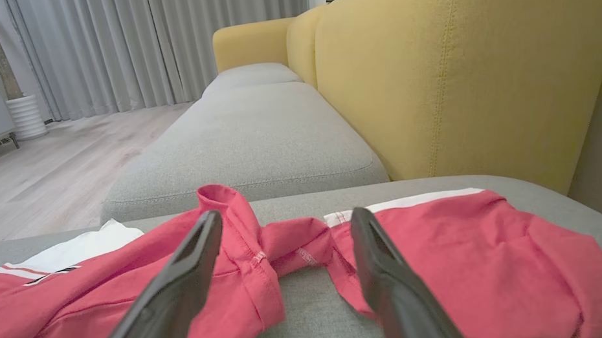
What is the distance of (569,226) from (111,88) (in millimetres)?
3930

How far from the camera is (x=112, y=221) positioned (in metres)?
0.390

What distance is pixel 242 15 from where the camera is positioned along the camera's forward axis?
3322mm

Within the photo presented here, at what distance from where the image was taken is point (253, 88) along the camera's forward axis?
1.407 metres

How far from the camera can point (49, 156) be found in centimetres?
211.9

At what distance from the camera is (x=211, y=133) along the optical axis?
30.11 inches

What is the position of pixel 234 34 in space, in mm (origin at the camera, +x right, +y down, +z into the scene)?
(-539, -1085, 2632)

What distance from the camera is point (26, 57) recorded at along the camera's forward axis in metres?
3.113

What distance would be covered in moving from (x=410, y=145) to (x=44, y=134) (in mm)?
3421

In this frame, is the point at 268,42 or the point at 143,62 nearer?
the point at 268,42

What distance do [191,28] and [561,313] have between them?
3.686 meters

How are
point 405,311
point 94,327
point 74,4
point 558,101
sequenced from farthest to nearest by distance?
point 74,4
point 558,101
point 94,327
point 405,311

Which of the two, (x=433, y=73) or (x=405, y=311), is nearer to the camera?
(x=405, y=311)

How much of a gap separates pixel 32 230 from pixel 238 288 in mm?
1402

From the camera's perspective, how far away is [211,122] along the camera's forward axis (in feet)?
2.853

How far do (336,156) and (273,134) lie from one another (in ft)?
0.567

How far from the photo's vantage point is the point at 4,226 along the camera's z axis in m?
1.215

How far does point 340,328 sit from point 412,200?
0.478ft

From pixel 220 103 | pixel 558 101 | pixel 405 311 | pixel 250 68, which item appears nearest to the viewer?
pixel 405 311

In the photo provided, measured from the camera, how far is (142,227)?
1.229 feet

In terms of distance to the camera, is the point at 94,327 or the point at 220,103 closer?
the point at 94,327

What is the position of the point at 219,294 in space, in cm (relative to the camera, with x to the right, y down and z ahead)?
(-5.4, 8.3, 20.2)

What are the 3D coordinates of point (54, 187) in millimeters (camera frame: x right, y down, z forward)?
(-1268, 93, 1549)
